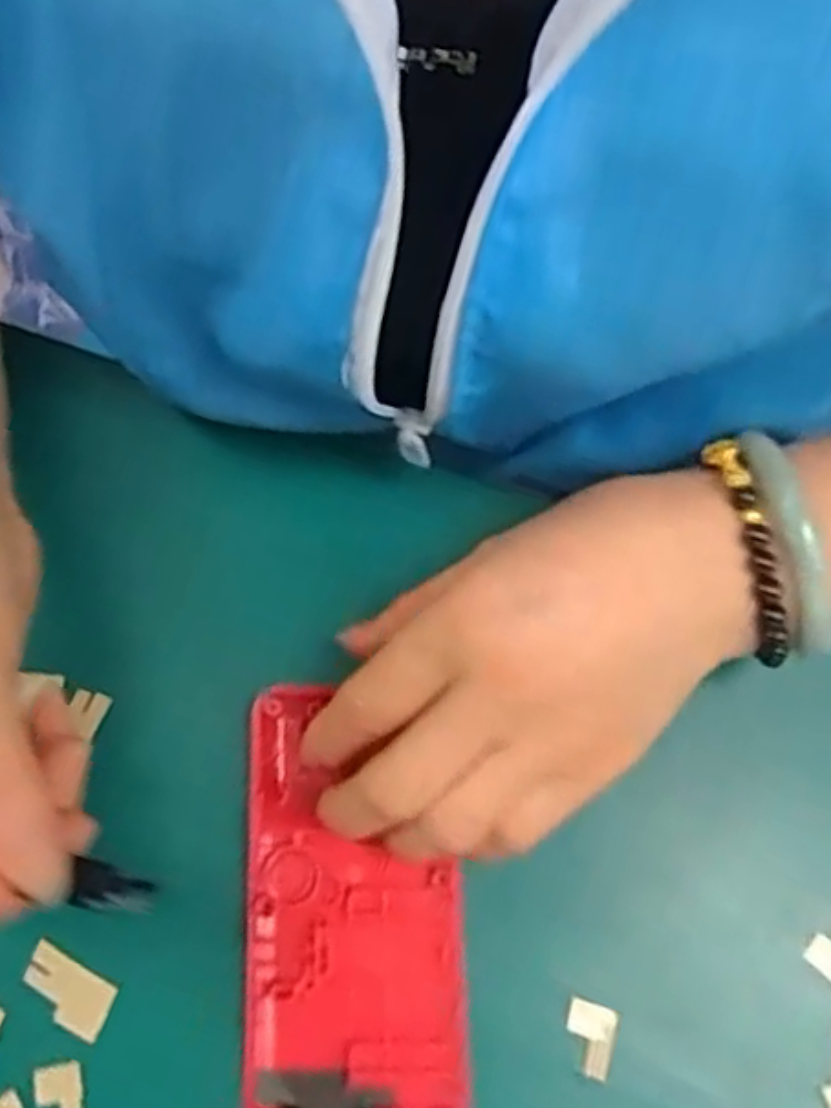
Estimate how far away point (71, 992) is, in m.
0.303
